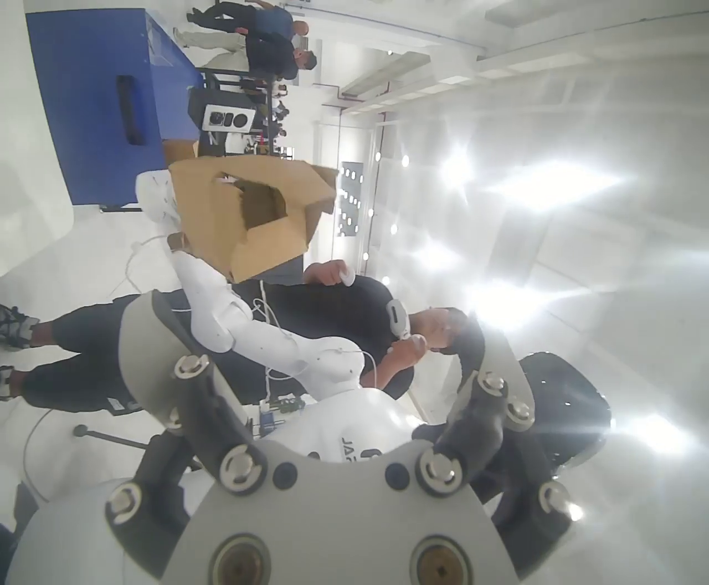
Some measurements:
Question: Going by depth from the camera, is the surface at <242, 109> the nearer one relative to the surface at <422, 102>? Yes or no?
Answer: yes

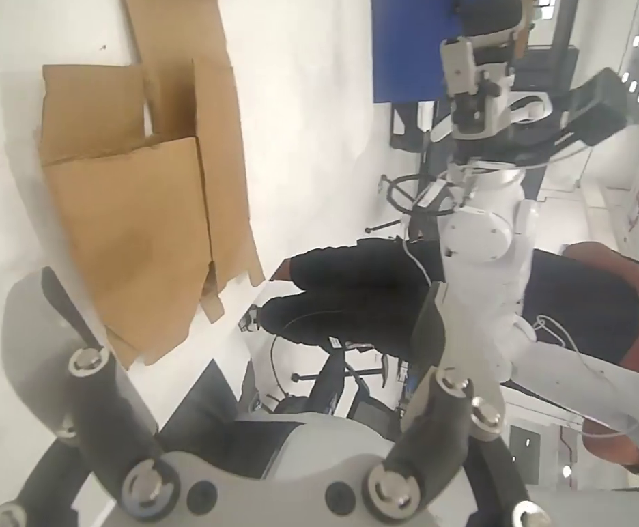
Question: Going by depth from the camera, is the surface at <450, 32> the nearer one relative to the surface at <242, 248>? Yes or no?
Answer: no

